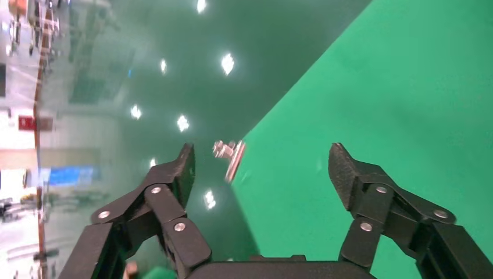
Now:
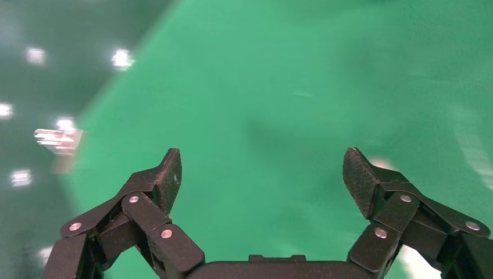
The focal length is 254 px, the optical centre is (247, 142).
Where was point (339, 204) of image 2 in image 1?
out of view
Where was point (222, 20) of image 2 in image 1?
[385, 62]
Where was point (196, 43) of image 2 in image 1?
[356, 86]
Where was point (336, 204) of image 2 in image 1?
out of view
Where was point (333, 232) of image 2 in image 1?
out of view
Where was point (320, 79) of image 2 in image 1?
out of view
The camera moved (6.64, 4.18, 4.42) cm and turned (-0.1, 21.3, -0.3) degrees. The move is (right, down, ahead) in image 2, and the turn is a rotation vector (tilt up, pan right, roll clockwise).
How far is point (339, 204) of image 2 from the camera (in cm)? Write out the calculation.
Same point in image 1: out of view, so can't triangulate
Depth: about 22.0 cm
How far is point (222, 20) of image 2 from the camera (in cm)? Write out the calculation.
Same point in image 1: (385, 62)
Lens distortion: small
With the camera's turn undone = (385, 62) rotated by (0.1, -21.3, 0.3) degrees = (280, 71)
Shift in x = 280 - 222 = 58 px
Pixels from centre = 280 - 247 = 33 px
Depth = (focal length * move right - pixels from centre * move ahead) / shift = (254 * 6.64 - 33 * 4.42) / 58 = (1686.56 - 145.86) / 58 = 1540.7 / 58 = 26.6 cm
